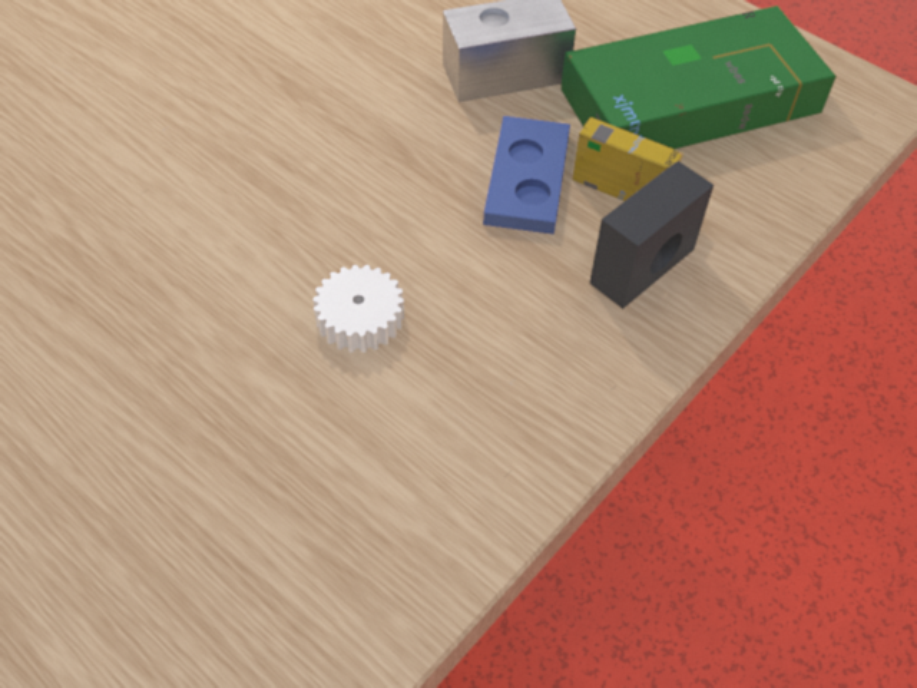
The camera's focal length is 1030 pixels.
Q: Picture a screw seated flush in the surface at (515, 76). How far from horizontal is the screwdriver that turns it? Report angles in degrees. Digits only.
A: 0
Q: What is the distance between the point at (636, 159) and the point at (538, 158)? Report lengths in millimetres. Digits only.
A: 67
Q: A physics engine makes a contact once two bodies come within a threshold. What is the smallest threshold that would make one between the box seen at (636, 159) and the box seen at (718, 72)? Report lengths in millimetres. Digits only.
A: 6
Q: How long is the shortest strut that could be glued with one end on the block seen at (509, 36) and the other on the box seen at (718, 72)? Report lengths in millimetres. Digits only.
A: 5
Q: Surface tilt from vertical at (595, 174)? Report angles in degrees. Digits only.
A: 0
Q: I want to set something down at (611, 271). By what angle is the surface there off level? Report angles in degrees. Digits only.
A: 90
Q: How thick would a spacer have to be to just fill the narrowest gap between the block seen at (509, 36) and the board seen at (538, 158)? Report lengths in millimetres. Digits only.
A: 29
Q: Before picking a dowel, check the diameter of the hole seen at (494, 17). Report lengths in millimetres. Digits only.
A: 19
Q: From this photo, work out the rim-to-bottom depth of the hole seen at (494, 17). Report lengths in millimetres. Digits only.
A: 4
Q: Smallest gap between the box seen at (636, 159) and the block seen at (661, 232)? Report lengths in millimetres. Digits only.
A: 7
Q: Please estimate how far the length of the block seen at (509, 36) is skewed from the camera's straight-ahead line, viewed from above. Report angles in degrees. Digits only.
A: 73
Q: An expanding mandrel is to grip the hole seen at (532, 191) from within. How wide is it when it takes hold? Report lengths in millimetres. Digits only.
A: 21
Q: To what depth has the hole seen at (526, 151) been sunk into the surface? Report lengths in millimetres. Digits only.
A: 5
